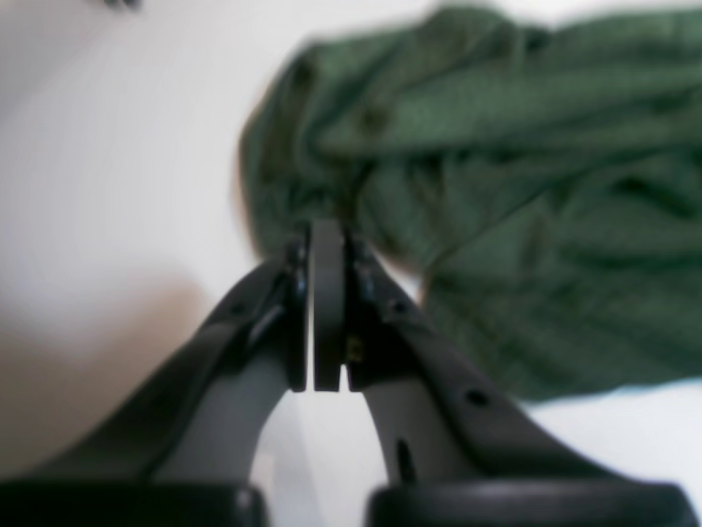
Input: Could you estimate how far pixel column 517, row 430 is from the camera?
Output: The depth is 2.2 inches.
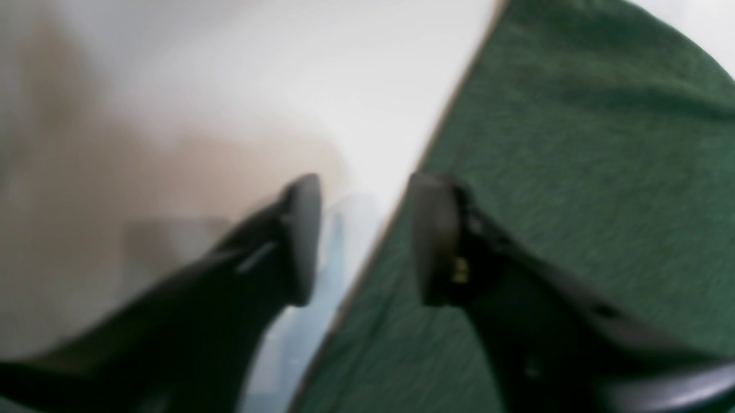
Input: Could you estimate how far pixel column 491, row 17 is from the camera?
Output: The depth is 6.6 inches.
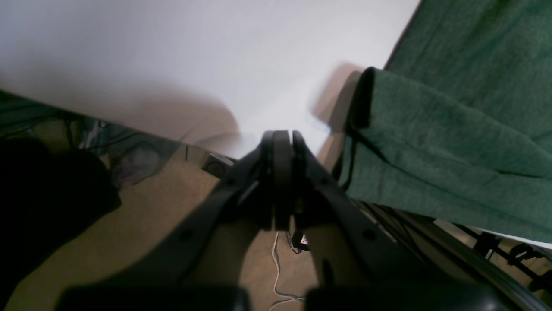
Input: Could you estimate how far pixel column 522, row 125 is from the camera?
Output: The depth is 6.5 inches.
